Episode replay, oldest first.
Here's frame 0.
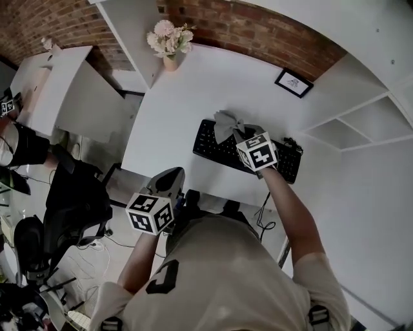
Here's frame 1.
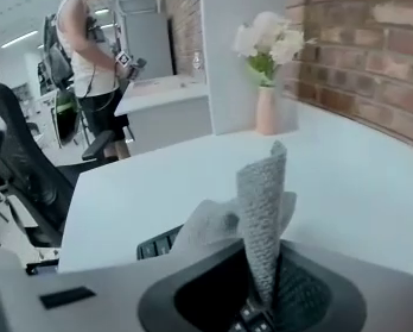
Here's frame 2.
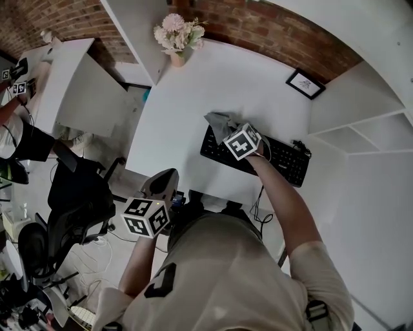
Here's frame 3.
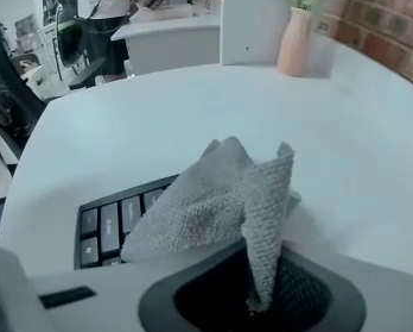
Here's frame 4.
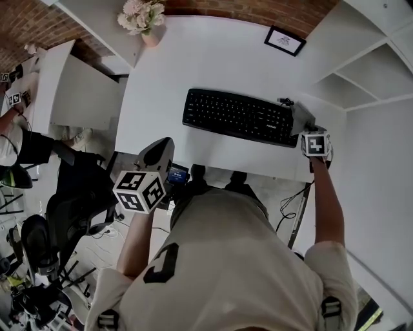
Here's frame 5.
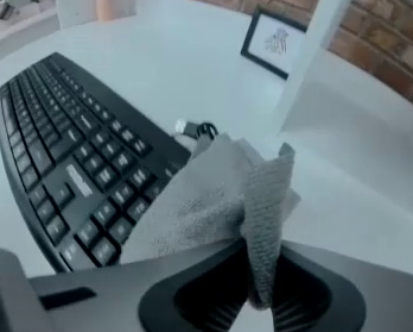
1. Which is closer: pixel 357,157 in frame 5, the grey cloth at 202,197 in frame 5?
the grey cloth at 202,197 in frame 5
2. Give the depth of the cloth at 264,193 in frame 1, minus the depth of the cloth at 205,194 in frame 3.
-56 mm
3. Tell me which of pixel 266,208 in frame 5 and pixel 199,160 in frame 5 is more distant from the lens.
pixel 199,160 in frame 5
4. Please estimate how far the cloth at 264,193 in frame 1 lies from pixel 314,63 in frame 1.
539 mm
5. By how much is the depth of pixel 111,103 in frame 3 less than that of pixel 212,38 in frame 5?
123 mm
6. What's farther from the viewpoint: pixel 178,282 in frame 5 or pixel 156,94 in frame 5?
pixel 156,94 in frame 5
